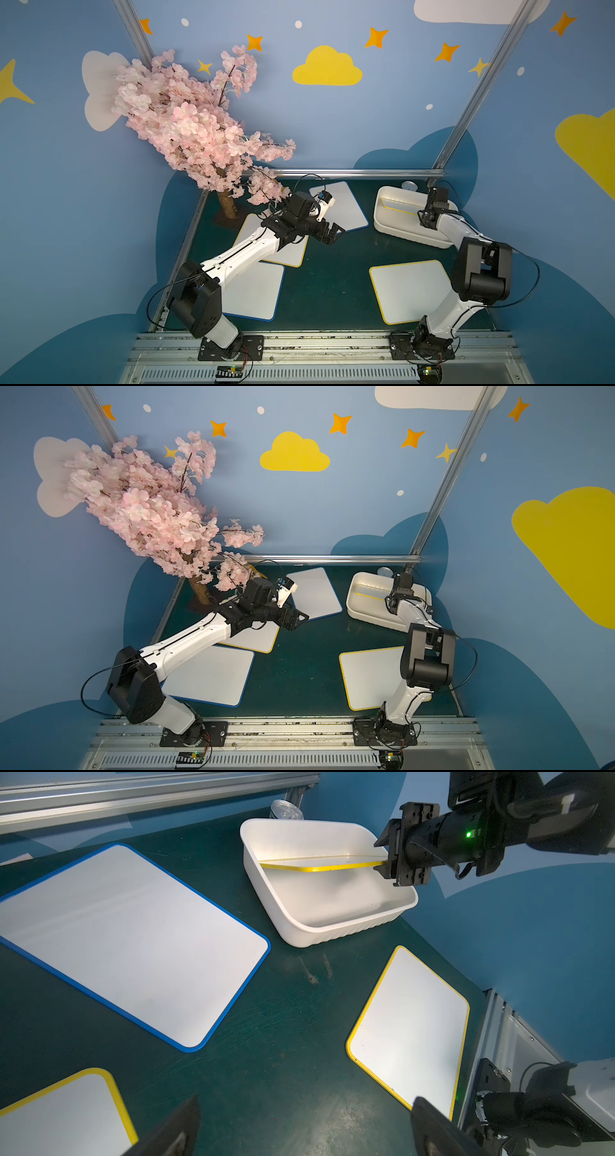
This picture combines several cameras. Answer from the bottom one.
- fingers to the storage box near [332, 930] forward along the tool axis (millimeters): 293
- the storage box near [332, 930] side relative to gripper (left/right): right
